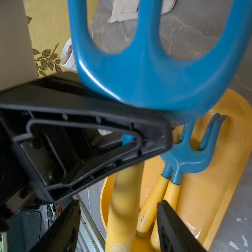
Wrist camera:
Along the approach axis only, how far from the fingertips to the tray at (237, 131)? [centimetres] ~10.9 cm
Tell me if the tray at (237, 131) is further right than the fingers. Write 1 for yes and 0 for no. 1
